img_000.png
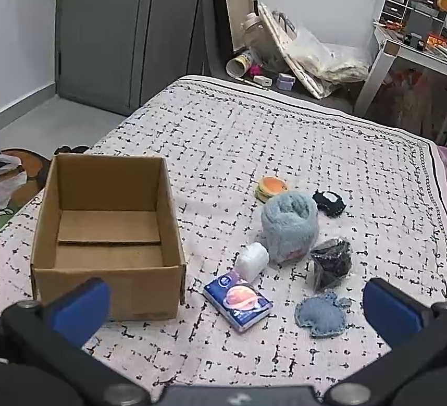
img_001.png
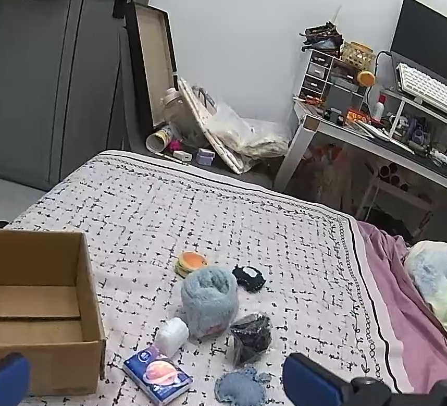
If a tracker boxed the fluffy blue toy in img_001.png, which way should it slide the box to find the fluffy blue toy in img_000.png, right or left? Right.
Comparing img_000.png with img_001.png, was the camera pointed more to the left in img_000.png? Yes.
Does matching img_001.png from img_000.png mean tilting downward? No.
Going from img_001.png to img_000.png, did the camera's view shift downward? Yes.
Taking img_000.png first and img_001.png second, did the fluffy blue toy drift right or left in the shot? Left.
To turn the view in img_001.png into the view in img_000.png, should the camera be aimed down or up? Down.
